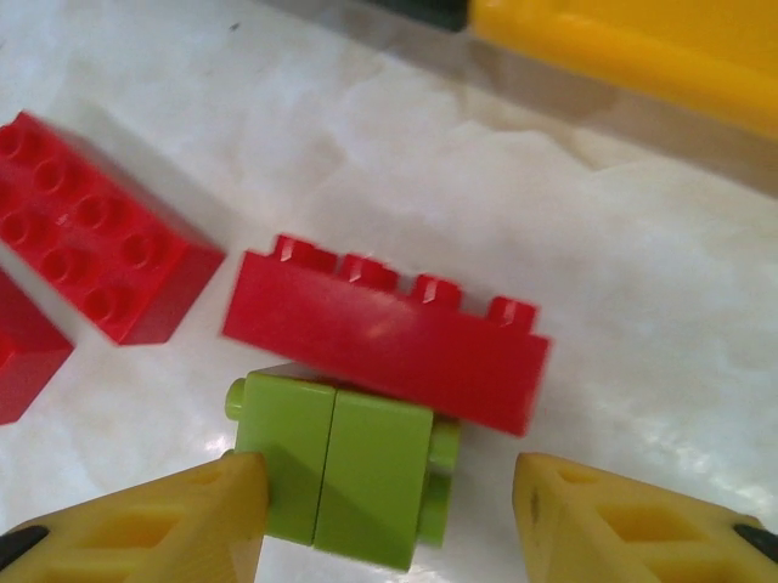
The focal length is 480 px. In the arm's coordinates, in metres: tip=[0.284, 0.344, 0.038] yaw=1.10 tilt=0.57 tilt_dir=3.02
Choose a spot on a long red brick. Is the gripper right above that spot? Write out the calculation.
Long red brick: pixel (389, 339)
Going straight down, the gripper lands at: (392, 477)
Offset right in the picture: about 0.000 m
Offset up in the picture: about 0.027 m
Picture right, in the arm's axes = (cos(yaw), sin(yaw)) = (cos(1.10), sin(1.10)) = (0.454, 0.891)
Picture up, in the arm's axes = (-sin(yaw), cos(yaw)) = (-0.891, 0.454)
Move = offset right * picture right + offset up * picture up = 0.000 * (0.454, 0.891) + 0.027 * (-0.891, 0.454) = (-0.024, 0.012) m
New position = tip + move = (0.284, 0.344) + (-0.024, 0.012) = (0.260, 0.356) m
Distance to move = sqrt((-0.024)^2 + 0.012^2) = 0.027 m
Lined up (within 0.02 m)? 0.027 >= 0.02, so no
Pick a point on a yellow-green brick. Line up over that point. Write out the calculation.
Yellow-green brick: pixel (347, 467)
Going straight down, the gripper lands at: (392, 477)
Offset right in the picture: about -0.008 m
Offset up in the picture: about 0.003 m
Picture right, in the arm's axes = (cos(yaw), sin(yaw)) = (cos(1.10), sin(1.10)) = (0.454, 0.891)
Picture up, in the arm's axes = (-sin(yaw), cos(yaw)) = (-0.891, 0.454)
Move = offset right * picture right + offset up * picture up = -0.008 * (0.454, 0.891) + 0.003 * (-0.891, 0.454) = (-0.006, -0.006) m
New position = tip + move = (0.284, 0.344) + (-0.006, -0.006) = (0.278, 0.338) m
Distance to move = sqrt((-0.006)^2 + (-0.006)^2) = 0.008 m
Already lined up (within 0.02 m)? 0.008 < 0.02, so yes
